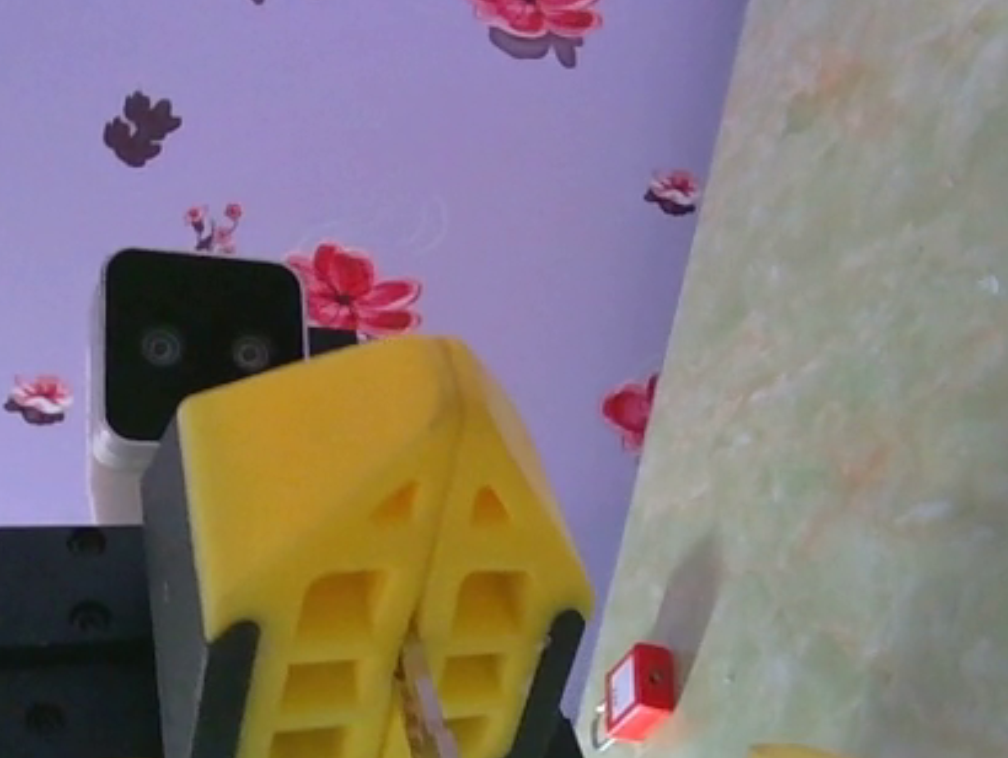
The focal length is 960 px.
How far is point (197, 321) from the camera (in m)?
0.191
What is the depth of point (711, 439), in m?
0.550
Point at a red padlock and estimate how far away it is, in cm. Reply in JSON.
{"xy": [637, 687], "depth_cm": 51.4}
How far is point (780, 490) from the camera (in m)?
0.461
